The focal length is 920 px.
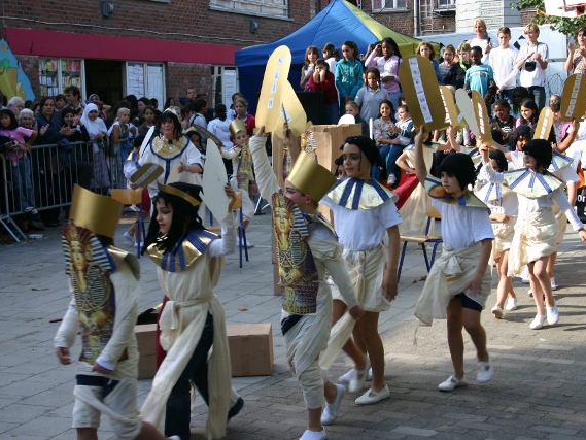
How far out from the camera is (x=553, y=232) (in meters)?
7.98

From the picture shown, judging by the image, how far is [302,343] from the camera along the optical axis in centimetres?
512

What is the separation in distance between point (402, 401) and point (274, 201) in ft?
5.26

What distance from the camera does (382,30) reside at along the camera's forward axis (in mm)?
17856

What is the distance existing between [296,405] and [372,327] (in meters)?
0.70

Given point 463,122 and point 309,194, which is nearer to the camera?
point 309,194

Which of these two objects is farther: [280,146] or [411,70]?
[280,146]

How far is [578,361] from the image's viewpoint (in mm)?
6780

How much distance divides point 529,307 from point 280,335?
99.5 inches

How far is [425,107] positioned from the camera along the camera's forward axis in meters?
5.94

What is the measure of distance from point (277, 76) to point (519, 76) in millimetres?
9909

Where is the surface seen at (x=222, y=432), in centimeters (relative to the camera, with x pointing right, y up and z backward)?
(-39, -120, -518)

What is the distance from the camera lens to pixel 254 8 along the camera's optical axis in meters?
25.8

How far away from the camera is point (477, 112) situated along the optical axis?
302 inches

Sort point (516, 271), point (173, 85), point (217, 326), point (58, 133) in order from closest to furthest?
point (217, 326) → point (516, 271) → point (58, 133) → point (173, 85)

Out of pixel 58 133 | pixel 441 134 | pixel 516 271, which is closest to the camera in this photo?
pixel 516 271

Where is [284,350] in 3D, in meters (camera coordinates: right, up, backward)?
(-0.06, -1.02, -7.17)

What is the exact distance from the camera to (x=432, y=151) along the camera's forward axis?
11.3 meters

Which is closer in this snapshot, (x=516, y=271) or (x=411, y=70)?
(x=411, y=70)

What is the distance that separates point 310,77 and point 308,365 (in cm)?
1029

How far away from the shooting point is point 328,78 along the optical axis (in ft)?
48.5

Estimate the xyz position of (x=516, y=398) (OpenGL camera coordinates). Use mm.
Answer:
(1440, -1148, -5894)

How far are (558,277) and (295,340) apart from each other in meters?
5.61
